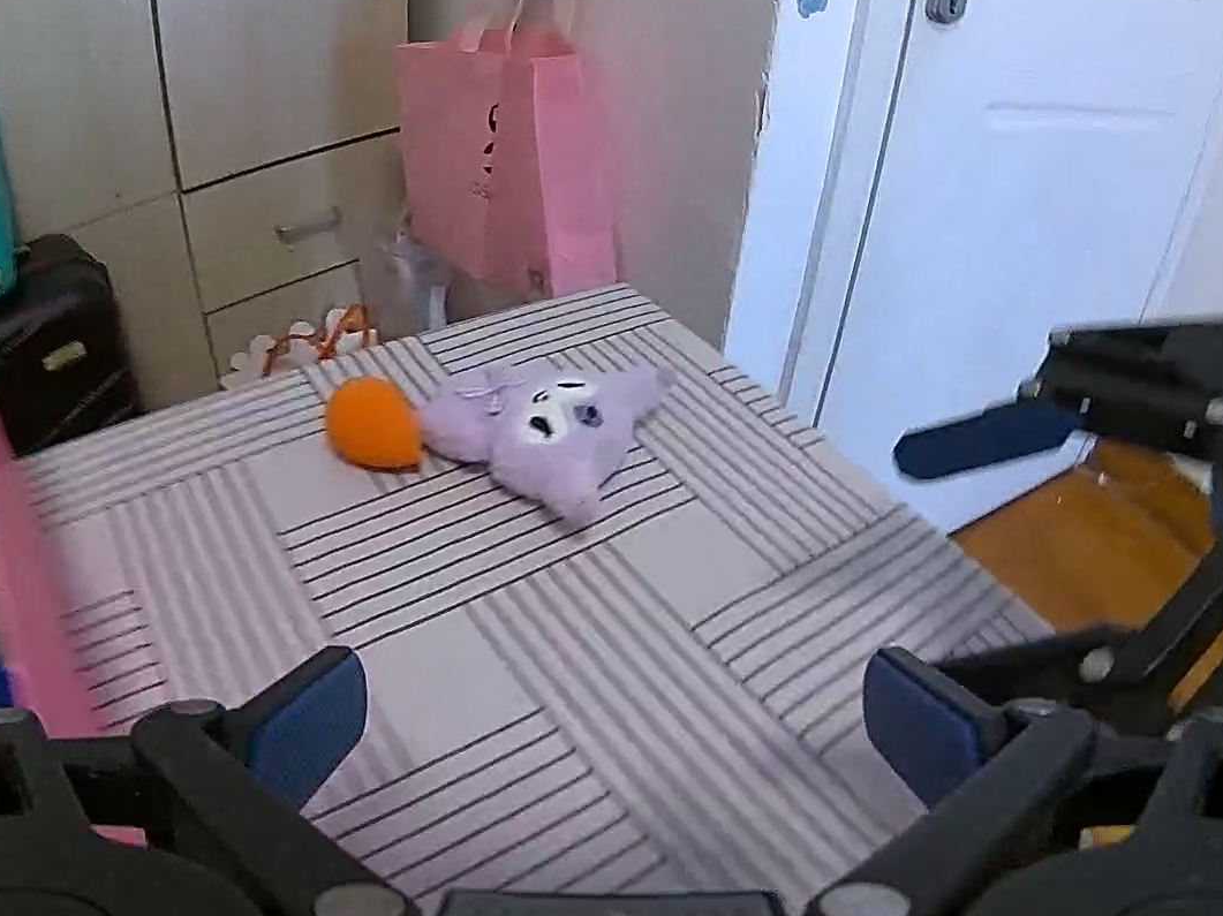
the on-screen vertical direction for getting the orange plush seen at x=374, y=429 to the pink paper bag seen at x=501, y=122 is up
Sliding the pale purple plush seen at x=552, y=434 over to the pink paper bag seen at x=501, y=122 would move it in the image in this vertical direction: up.
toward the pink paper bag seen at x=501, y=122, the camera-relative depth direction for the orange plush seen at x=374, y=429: farther
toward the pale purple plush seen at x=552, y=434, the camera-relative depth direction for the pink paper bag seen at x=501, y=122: closer
